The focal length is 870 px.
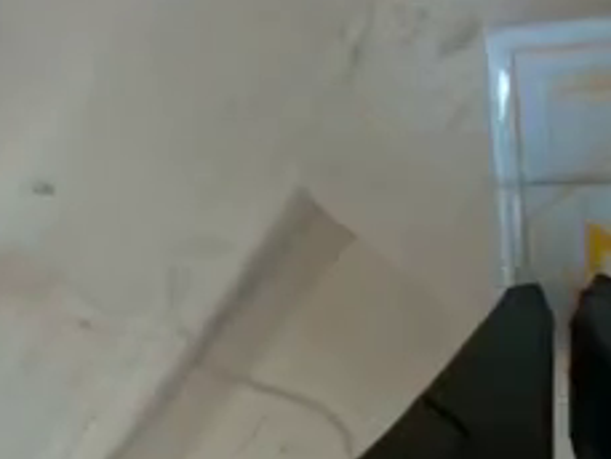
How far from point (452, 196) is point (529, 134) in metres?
0.02

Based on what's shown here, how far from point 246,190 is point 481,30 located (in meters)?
0.04

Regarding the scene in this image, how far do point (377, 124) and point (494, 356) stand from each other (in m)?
0.06

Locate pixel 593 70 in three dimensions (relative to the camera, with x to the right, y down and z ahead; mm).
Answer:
(38, -21, 109)

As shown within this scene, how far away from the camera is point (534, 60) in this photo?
0.373 ft

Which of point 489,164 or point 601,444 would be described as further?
point 489,164

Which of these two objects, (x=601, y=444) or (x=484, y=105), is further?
(x=484, y=105)

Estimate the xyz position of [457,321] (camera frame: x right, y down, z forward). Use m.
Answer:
(0.024, 0.014, 0.134)

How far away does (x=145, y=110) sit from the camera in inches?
5.72

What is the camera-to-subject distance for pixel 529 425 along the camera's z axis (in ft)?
0.23

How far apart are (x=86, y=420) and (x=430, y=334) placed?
0.06 meters

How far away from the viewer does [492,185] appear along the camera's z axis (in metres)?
0.13

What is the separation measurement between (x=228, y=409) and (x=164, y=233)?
31 millimetres

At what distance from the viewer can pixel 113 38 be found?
14.5 centimetres

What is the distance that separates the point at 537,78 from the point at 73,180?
0.08 m

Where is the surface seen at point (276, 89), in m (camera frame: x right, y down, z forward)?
(-0.004, -0.022, 0.138)

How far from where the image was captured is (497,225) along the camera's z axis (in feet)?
0.42

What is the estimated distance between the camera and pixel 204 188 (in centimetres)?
14.4

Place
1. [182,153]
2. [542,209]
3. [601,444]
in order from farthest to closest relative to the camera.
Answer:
[182,153] → [542,209] → [601,444]

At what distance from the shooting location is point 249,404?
14.8 cm

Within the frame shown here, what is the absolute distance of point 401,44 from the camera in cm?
13.0

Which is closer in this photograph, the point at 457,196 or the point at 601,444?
the point at 601,444

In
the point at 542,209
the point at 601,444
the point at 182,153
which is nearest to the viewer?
the point at 601,444
